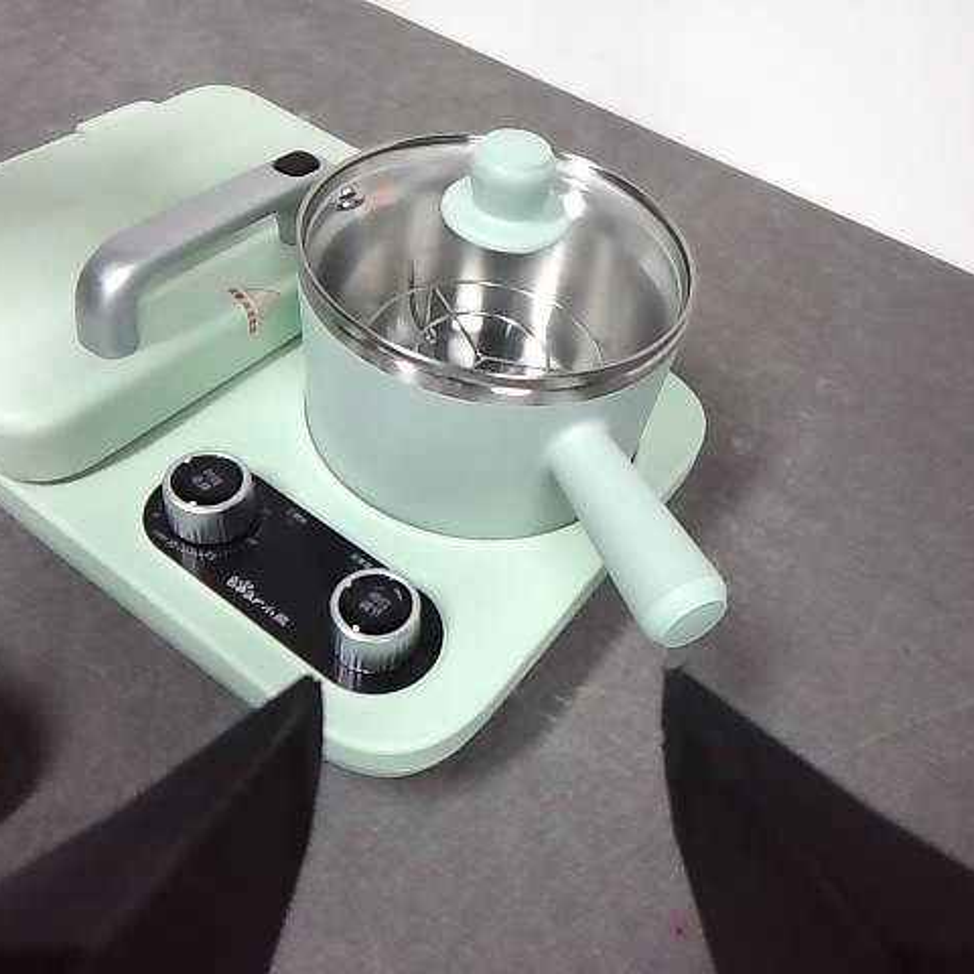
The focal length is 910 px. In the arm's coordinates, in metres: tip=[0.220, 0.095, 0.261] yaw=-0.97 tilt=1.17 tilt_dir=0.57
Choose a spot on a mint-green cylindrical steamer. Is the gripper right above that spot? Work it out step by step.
Mint-green cylindrical steamer: at (496, 289)
Going straight down, the gripper lands: below the picture
Offset right in the picture ~ 0.009 m
Offset up in the picture ~ 0.241 m
Picture right, in the arm's axes = (cos(yaw), sin(yaw)) = (cos(-0.97), sin(-0.97)) = (0.565, -0.825)
Picture up, in the arm's axes = (-sin(yaw), cos(yaw)) = (0.825, 0.565)
Move = offset right * picture right + offset up * picture up = 0.009 * (0.565, -0.825) + 0.241 * (0.825, 0.565) = (0.204, 0.129) m
New position = tip + move = (0.220, 0.095) + (0.204, 0.129) = (0.424, 0.224) m
Distance to move = sqrt(0.204**2 + 0.129**2) = 0.241 m
Lined up (within 0.02 m)? 0.241 >= 0.02, so no
